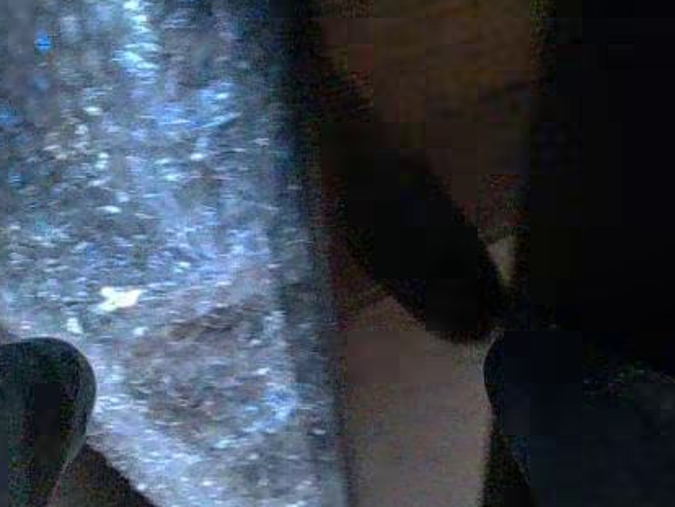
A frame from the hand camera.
In terms of distance from the camera, does point column 2, row 163 exceed point column 351, row 39? Return a boolean. -> True
Please tell me the depth of point column 512, row 72 as seen from the camera. Report lengths in metres. -> 0.078
Point column 452, row 220 or point column 13, row 491: which one is nearer the camera? -> point column 13, row 491
What depth does the camera see point column 478, row 222 at in metres? -> 0.092
what depth is point column 382, row 341 at
Report lengths in metres. -> 0.100
